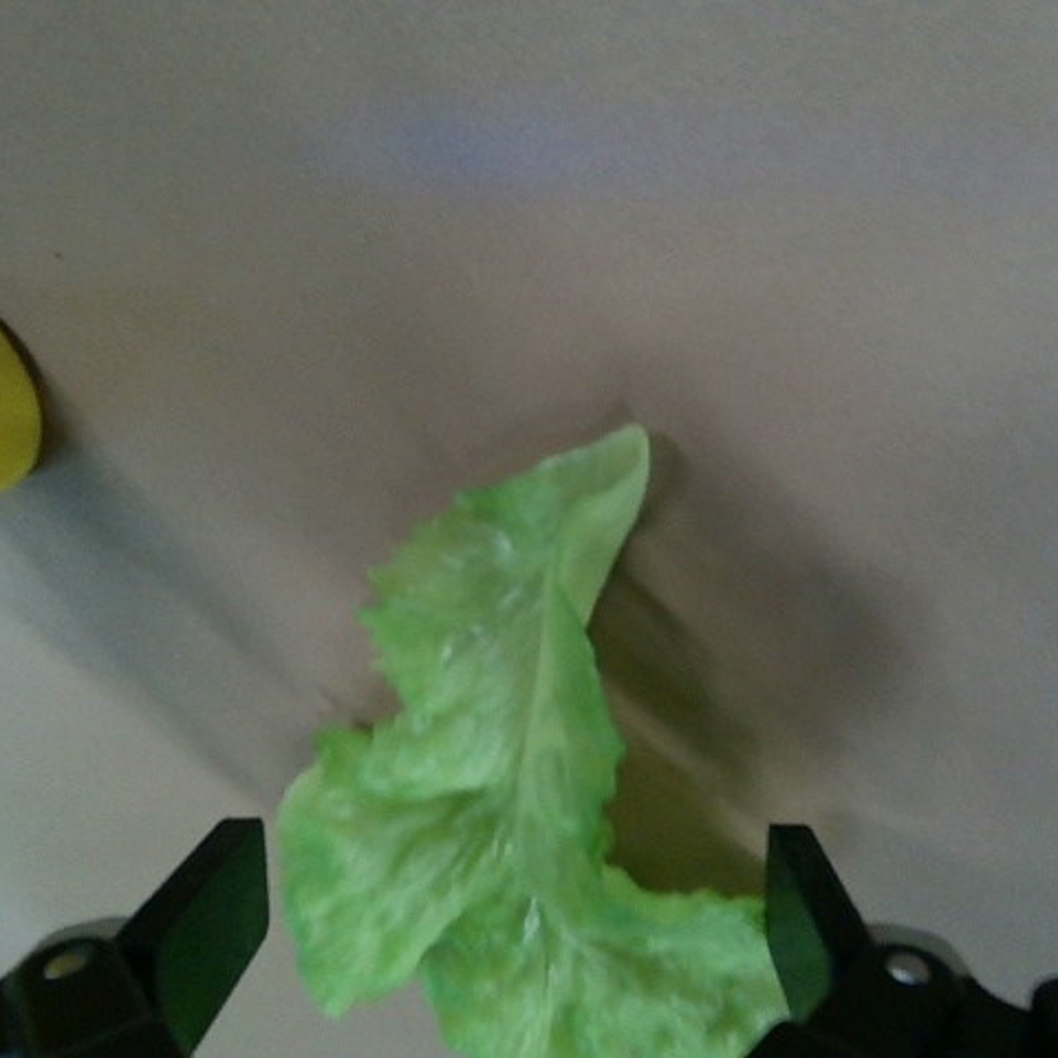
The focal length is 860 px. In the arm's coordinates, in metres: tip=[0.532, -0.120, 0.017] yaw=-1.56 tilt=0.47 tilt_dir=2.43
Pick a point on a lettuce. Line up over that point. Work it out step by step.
Lettuce: at (512, 730)
Where the gripper would land: (524, 843)
Gap right in the image ≈ -0.004 m
Gap up in the image ≈ 0.023 m
Image right, in the arm's axes = (cos(yaw), sin(yaw)) = (cos(-1.56), sin(-1.56)) = (0.011, -1.000)
Image up, in the arm's axes = (-sin(yaw), cos(yaw)) = (1.000, 0.011)
Move = gap right × image right + gap up × image up = -0.004 × (0.011, -1.000) + 0.023 × (1.000, 0.011) = (0.023, 0.004) m
Goal = tip + move = (0.532, -0.120) + (0.023, 0.004) = (0.555, -0.116) m
Distance to move = √(0.023² + 0.004²) = 0.023 m
Already lined up (within 0.02 m)? 0.023 ≥ 0.02, so no
